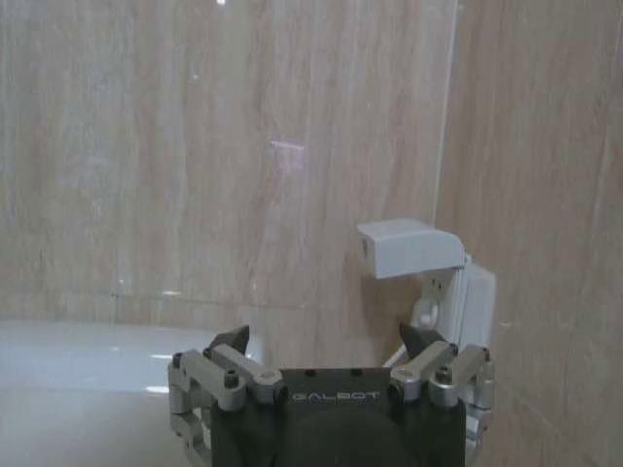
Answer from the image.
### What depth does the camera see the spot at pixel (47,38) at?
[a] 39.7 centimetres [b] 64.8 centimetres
[a] 39.7 centimetres

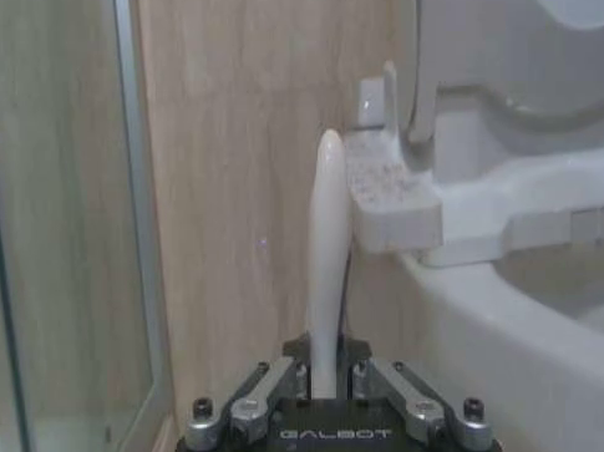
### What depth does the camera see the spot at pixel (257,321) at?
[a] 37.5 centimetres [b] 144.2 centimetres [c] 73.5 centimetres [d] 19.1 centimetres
[c] 73.5 centimetres

